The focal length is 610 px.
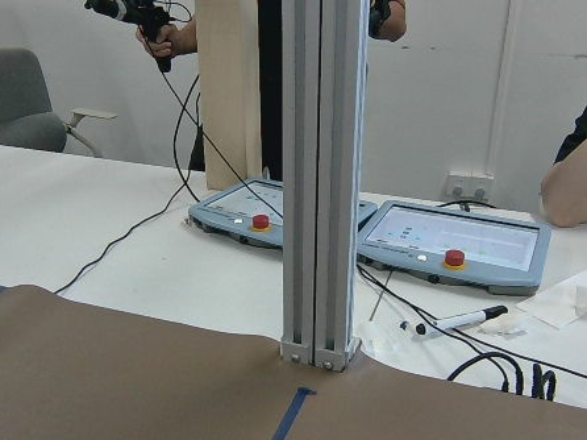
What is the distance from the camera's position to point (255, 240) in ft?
3.363

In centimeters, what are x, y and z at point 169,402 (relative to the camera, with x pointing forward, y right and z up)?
(54.5, -11.2, -16.4)

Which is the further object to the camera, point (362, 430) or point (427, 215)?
point (427, 215)

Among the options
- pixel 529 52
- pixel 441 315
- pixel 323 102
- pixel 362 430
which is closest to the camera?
pixel 323 102

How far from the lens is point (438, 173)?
2443 mm

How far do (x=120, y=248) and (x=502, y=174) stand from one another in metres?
1.746

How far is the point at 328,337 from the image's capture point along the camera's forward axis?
0.562m

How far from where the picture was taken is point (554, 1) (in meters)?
2.082

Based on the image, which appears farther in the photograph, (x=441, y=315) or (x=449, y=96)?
(x=449, y=96)

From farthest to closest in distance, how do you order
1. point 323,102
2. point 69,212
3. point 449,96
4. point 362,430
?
1. point 449,96
2. point 69,212
3. point 362,430
4. point 323,102

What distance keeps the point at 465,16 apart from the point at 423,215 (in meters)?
1.364

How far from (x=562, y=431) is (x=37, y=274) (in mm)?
785

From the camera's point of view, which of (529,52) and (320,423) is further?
(529,52)

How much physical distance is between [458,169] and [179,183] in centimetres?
142.1

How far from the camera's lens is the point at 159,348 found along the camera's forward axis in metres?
0.617

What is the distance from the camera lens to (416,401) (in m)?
0.543

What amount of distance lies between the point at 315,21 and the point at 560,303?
621 millimetres

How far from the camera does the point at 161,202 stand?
4.042 feet

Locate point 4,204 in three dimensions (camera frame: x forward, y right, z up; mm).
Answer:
(1220, -577, 30)

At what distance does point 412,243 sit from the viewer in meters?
0.996

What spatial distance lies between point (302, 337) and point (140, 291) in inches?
16.59

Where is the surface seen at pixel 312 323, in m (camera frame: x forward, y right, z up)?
(0.559, 0.018, -0.095)

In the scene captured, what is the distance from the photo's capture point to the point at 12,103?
85.44 inches
